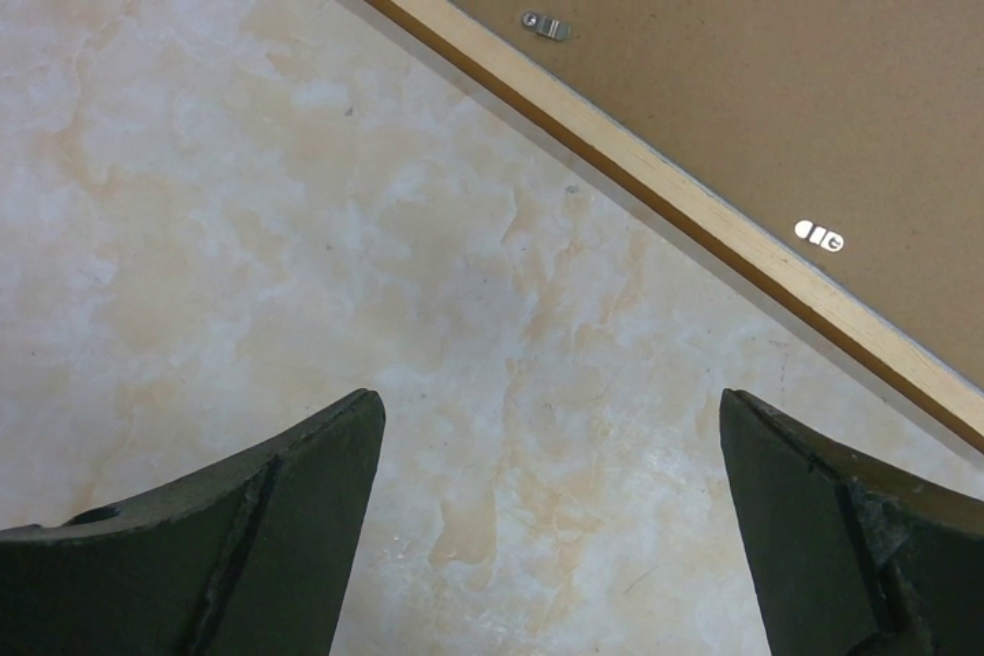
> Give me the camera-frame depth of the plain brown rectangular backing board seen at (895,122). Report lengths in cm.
It's roughly 27.1 cm from the lens.
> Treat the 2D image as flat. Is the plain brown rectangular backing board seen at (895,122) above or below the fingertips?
The plain brown rectangular backing board seen at (895,122) appears above the fingertips in the 2D image.
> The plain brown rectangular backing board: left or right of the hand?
From what I can see, right.
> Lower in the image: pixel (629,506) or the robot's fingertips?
In the image, pixel (629,506) appears lower than the robot's fingertips.
